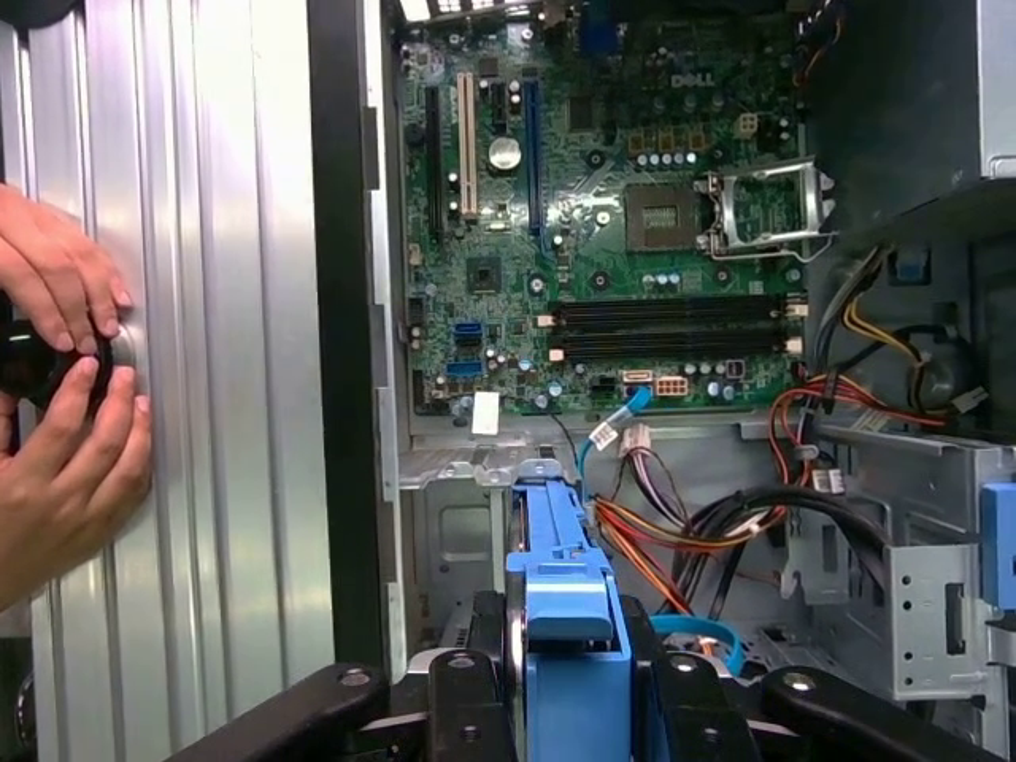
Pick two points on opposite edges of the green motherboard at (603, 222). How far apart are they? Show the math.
True size ≈ 21.9 cm
Opposite edges: (599, 53), (608, 407)
Apparent size = √((608 - 599)² + (407 - 53)²) = 354 px
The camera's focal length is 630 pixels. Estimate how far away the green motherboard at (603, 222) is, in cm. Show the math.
Depth = focal length × true size / apparent size = 630 × 21.9 / 354 = 39.0 cm
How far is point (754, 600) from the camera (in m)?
0.40
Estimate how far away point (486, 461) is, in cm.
31.2
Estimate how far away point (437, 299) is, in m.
0.39
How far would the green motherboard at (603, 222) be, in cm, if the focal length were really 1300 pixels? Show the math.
Depth = focal length × true size / apparent size = 1300 × 21.9 / 354 = 80.4 cm
